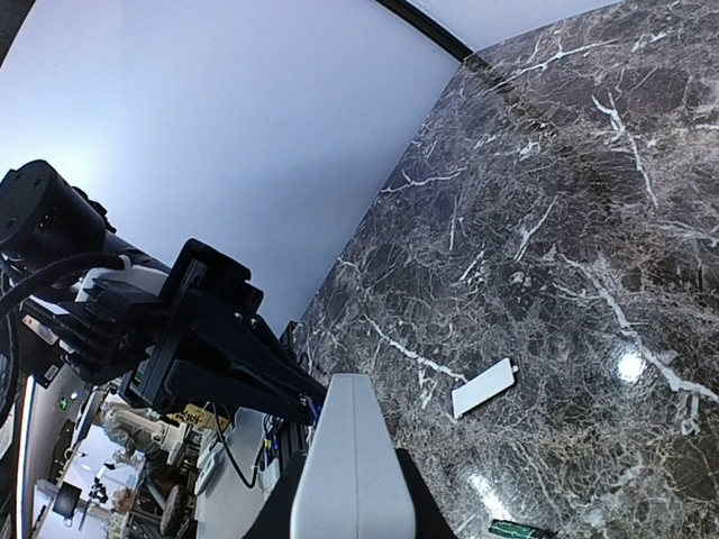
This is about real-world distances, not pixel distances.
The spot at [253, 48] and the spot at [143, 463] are three thousand four hundred fifty-seven millimetres apart.
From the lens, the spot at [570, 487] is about one hundred seventy-two millimetres away.
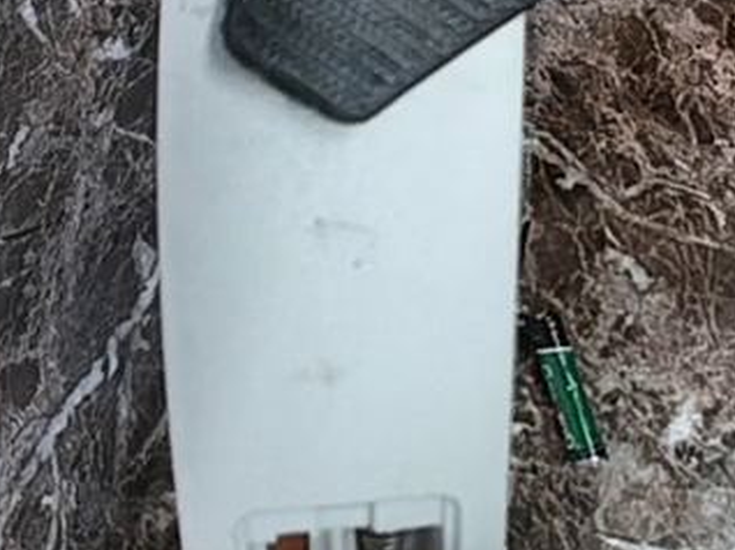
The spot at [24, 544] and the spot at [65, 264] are ninety-two millimetres apart.
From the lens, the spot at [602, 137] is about two hundred twenty-four millimetres away.
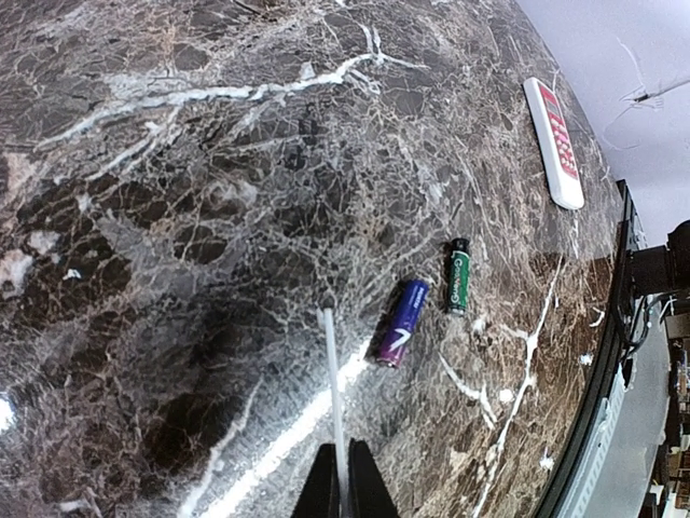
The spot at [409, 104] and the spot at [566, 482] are three hundred forty-three millimetres apart.
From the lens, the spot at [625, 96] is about four hundred twenty-eight millimetres away.
